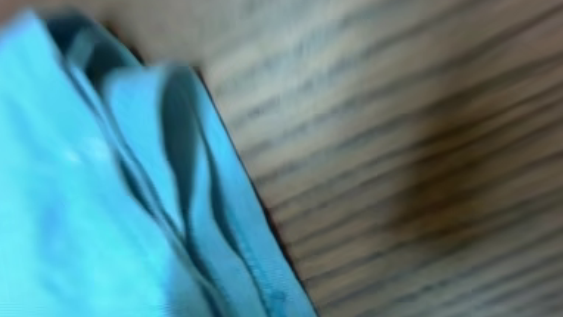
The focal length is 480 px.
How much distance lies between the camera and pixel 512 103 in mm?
118

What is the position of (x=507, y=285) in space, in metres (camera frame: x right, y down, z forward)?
(0.060, 0.033, 0.124)

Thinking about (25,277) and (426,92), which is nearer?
(426,92)

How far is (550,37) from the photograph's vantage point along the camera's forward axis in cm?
11.4

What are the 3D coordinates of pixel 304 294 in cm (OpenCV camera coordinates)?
(0.6, 3.8, 13.3)

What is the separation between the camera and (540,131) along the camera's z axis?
117 millimetres

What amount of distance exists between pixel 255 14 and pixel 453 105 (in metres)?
0.055

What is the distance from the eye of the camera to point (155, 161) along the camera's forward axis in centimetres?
11.9

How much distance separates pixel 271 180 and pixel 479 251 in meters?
0.058

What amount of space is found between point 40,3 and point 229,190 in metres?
0.074

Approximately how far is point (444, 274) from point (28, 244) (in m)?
0.121

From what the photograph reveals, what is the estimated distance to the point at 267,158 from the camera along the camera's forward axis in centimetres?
13.0

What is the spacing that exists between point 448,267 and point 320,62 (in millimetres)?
64

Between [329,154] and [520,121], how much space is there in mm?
48

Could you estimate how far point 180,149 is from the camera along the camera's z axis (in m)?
0.125

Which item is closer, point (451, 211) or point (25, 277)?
point (451, 211)

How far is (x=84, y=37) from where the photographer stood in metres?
0.122

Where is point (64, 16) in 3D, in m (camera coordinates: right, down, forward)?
(-0.057, -0.037, 0.127)

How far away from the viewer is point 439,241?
125mm

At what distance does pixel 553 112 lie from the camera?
116 millimetres

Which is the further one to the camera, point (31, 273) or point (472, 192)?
point (31, 273)
